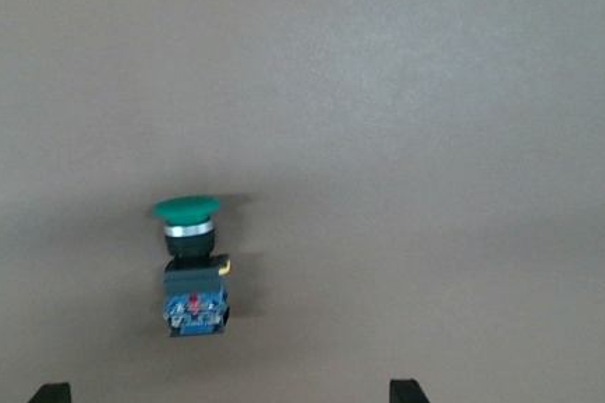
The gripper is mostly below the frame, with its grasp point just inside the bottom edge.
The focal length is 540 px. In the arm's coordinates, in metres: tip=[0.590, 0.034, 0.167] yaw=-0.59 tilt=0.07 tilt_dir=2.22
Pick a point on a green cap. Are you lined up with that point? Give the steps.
Green cap: pixel (181, 212)
Where the gripper would land: (265, 264)
Error right in the image ≈ -0.046 m
Error up in the image ≈ 0.036 m
Image right, in the arm's axes = (cos(yaw), sin(yaw)) = (cos(-0.59), sin(-0.59)) = (0.831, -0.556)
Image up, in the arm's axes = (-sin(yaw), cos(yaw)) = (0.556, 0.831)
Move = error right × image right + error up × image up = -0.046 × (0.831, -0.556) + 0.036 × (0.556, 0.831) = (-0.018, 0.055) m
Goal = tip + move = (0.590, 0.034) + (-0.018, 0.055) = (0.572, 0.089) m
Distance to move = √((-0.018)² + 0.055²) = 0.058 m
Lined up (within 0.02 m)? 0.058 ≥ 0.02, so no
